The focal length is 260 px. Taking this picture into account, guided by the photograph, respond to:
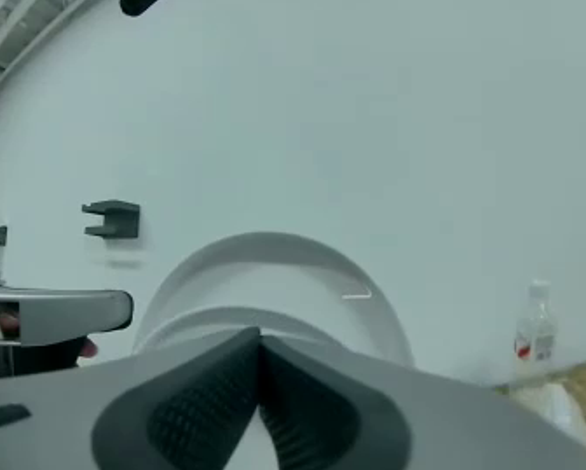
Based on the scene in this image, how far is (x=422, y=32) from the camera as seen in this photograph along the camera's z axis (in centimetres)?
50.0

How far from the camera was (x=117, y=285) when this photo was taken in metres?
0.681

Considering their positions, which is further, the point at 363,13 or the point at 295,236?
the point at 363,13

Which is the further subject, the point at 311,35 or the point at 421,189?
the point at 311,35

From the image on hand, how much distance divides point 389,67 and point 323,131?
0.223m

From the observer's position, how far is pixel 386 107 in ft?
1.689

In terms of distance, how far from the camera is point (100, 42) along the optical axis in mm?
876

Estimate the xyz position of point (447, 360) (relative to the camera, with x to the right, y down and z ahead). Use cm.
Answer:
(29.1, 23.9, 45.0)

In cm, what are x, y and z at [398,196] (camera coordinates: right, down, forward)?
(20.8, -7.2, 49.9)

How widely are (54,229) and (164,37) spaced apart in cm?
88.4

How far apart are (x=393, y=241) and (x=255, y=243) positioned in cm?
29.1

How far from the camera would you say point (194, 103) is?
65.7 cm

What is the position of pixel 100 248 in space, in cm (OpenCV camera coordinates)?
(-61.4, 6.1, 71.4)

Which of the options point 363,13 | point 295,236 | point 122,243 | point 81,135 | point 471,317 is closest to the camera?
point 295,236

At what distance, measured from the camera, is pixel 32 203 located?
898mm

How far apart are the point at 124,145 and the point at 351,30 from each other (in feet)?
2.536

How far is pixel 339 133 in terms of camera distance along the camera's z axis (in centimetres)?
53.8

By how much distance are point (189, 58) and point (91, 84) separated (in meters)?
0.593

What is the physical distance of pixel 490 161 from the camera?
0.453 metres

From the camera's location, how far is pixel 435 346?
45.9cm

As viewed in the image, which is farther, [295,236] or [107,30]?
[107,30]

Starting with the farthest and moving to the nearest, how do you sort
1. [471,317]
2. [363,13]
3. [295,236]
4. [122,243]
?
[122,243] > [363,13] > [471,317] > [295,236]

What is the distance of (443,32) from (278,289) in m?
0.690
